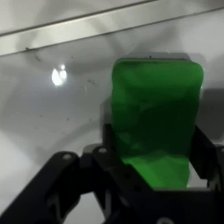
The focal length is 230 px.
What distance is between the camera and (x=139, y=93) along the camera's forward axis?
0.14m

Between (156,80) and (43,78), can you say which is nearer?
(156,80)

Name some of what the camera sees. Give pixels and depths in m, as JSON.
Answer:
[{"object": "green duster", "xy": [155, 87], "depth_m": 0.140}]

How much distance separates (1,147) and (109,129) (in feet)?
0.31

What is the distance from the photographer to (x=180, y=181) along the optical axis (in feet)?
0.53

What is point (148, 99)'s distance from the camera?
5.62 inches

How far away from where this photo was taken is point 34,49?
0.515 ft

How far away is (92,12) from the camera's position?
14.9cm

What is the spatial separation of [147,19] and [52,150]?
0.12m

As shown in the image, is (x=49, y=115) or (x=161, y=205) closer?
(x=161, y=205)

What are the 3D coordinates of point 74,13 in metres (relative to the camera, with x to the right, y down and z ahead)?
(-0.025, -0.065, 0.150)

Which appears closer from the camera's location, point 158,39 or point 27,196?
point 27,196

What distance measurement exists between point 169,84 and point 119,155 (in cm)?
5.7

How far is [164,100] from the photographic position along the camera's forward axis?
0.14 metres

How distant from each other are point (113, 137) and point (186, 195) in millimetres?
62

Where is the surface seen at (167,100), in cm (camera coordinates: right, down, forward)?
(3.4, -0.7, 14.3)

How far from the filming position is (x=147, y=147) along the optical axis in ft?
0.50

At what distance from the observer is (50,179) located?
0.324ft
